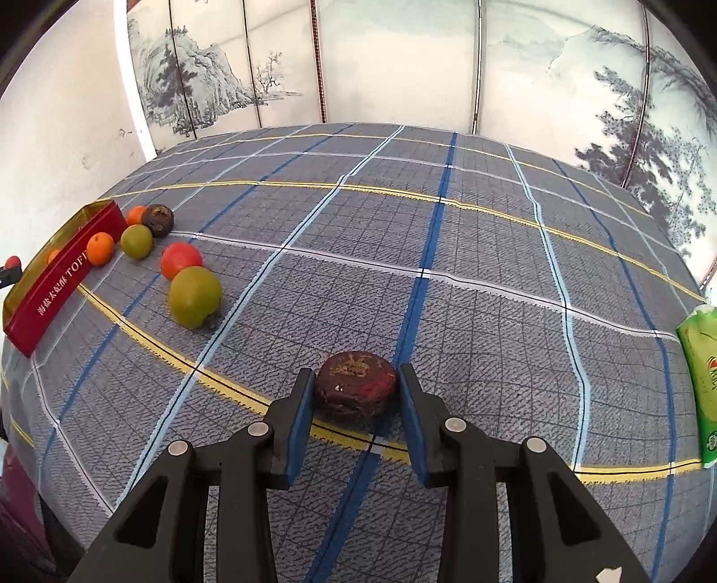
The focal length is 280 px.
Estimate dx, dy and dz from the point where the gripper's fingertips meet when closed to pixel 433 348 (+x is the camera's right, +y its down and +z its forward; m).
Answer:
(0.038, -0.015, 0.008)

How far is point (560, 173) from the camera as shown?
1.070 ft

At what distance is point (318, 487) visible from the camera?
3.75 inches

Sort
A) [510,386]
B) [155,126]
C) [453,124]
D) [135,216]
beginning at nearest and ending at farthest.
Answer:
[510,386] < [135,216] < [453,124] < [155,126]

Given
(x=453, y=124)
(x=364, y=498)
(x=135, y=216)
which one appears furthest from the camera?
(x=453, y=124)

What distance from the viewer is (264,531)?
0.136 feet

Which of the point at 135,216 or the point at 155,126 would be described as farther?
the point at 155,126

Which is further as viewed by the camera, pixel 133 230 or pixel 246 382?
pixel 133 230

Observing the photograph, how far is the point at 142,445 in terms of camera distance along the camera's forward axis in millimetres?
101

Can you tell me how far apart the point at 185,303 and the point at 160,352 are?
0.142ft

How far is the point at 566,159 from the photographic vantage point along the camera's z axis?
52.7cm

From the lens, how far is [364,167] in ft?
0.988

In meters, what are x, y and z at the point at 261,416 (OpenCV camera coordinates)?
(-0.045, 0.052, 0.117)

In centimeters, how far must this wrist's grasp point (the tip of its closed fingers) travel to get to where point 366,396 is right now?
3.1

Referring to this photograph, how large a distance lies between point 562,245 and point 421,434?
22.4 cm

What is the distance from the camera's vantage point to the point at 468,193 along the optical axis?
0.250 meters

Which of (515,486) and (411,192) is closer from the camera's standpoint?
(515,486)

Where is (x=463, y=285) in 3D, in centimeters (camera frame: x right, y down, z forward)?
(6.7, -1.3, 16.5)

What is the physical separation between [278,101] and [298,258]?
3.551 feet

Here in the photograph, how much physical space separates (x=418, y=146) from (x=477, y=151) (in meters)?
0.096

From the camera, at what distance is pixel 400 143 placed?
0.374 m

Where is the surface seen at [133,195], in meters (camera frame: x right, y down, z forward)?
(-0.437, -0.216, 0.375)

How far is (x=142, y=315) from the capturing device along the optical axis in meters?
0.163

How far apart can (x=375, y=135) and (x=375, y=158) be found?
0.137 meters

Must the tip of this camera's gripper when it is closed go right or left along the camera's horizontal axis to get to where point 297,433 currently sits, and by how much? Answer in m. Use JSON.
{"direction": "left", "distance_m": 0.019}

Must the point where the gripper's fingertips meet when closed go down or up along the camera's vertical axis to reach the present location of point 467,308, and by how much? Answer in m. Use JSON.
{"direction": "up", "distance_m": 0.035}

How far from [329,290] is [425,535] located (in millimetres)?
142
